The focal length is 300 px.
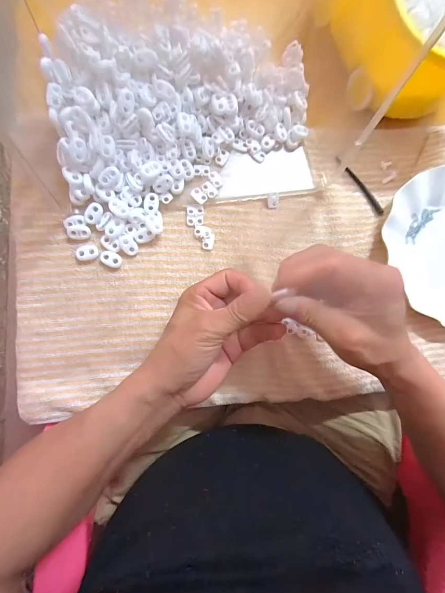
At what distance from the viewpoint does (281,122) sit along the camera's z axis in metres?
0.346

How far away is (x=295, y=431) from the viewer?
402 mm

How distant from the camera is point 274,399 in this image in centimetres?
32.9

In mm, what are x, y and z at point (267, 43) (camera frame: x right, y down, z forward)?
(47, -263, 315)

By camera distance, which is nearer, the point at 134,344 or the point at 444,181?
the point at 134,344

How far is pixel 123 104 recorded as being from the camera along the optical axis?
285 millimetres

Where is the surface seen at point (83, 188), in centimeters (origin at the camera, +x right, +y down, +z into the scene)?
(-13.9, -10.8, 29.7)

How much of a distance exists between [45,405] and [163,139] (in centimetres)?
29.4

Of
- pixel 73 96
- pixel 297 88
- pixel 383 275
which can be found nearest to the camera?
pixel 383 275

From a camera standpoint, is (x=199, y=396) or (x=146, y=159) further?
(x=146, y=159)

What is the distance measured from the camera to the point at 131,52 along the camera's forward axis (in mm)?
283

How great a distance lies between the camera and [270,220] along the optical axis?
1.131ft

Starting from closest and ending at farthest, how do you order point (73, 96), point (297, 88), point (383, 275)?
point (383, 275), point (73, 96), point (297, 88)

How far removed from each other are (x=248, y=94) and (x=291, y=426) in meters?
0.409

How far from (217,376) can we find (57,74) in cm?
31.2

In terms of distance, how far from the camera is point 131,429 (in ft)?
0.801

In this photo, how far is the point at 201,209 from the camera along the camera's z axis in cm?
33.3

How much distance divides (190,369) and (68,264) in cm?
18.4

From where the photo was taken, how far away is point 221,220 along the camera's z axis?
1.109ft

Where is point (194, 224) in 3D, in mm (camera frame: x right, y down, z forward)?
(-31, -79, 332)

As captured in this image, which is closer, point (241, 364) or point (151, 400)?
point (151, 400)

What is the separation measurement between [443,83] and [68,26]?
1.150 ft

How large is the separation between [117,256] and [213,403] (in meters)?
0.189
